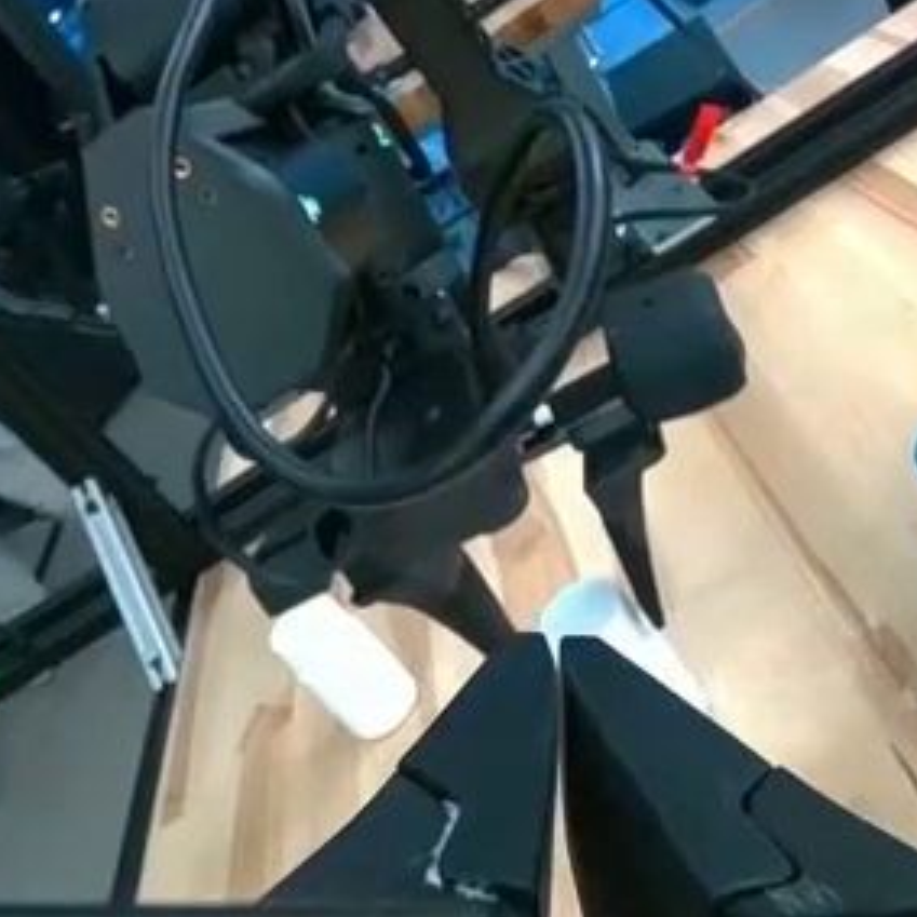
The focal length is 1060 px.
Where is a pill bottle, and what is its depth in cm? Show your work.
Position in the image: (354, 675)
Endpoints: (315, 693), (375, 633)
Size in the image = √((375 − 315)² + (693 − 633)²) = 85 px
Real size ≈ 4.0 cm
Depth = focal length × real size ÷ size in the image = 1060 × 4.0 ÷ 85 = 49.9 cm
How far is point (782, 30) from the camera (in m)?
3.302
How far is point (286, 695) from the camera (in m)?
0.599
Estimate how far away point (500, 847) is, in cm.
6.4
